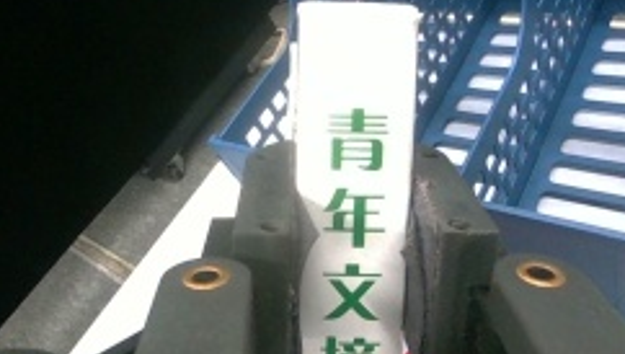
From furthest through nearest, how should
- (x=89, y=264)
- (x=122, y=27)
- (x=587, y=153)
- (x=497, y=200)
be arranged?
1. (x=89, y=264)
2. (x=122, y=27)
3. (x=587, y=153)
4. (x=497, y=200)

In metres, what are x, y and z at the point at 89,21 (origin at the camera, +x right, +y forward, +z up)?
(-0.478, 1.162, 0.331)

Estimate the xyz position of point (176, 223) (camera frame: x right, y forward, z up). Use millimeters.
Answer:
(-112, 458, -38)

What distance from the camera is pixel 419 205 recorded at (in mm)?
90

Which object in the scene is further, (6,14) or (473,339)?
(6,14)

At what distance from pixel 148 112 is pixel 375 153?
134.5 cm

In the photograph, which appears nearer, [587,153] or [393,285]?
[393,285]

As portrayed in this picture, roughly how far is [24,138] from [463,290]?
1211mm

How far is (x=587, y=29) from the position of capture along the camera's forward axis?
0.40 metres

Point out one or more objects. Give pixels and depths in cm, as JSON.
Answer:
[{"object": "rack", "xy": [569, 32], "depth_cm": 36.7}]

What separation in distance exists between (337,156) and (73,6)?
3.942 ft

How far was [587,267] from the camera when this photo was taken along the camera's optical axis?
24.7cm

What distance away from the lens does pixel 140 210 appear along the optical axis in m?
1.44

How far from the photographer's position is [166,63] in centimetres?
136.0

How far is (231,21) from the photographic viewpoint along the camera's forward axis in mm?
1495

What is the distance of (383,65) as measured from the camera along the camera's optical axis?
0.281 feet

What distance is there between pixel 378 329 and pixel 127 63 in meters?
1.28

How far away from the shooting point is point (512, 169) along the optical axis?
32.9 cm
